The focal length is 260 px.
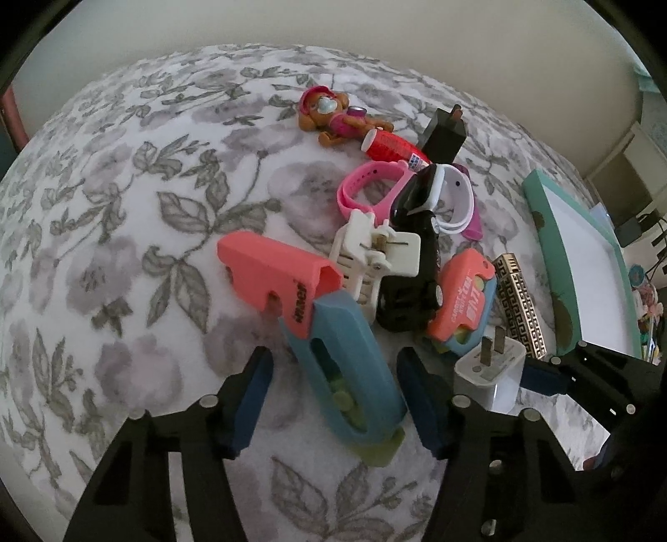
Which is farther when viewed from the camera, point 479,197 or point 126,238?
point 479,197

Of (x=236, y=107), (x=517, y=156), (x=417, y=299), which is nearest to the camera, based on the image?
(x=417, y=299)

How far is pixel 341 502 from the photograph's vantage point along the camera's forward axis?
0.10 metres

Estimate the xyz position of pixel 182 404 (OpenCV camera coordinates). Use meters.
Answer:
(-0.076, 0.060, 0.104)

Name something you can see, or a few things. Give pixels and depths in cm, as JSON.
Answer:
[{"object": "flower-print bed cover", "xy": [124, 208], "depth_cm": 13.8}, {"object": "pink-and-blue toy knife", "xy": [321, 333], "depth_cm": 9.7}, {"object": "gold patterned bar", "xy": [520, 308], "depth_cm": 14.1}, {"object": "teal-rimmed tray", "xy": [542, 217], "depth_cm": 19.3}]

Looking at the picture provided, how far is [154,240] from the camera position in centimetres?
13.4

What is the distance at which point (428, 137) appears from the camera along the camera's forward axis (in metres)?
0.17

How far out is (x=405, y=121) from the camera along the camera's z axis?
8.87 inches

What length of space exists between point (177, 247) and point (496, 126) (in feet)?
1.50

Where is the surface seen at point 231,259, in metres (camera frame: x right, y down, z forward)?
(-0.050, -0.014, 0.120)

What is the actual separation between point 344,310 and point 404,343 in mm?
61

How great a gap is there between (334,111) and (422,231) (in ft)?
0.43

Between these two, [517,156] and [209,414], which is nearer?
[209,414]

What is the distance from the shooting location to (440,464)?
112 millimetres

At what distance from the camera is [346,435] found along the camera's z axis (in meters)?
0.10

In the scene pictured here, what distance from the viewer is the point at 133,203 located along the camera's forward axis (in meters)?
0.14

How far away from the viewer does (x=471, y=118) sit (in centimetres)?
27.4

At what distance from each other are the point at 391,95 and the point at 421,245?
9.70 inches
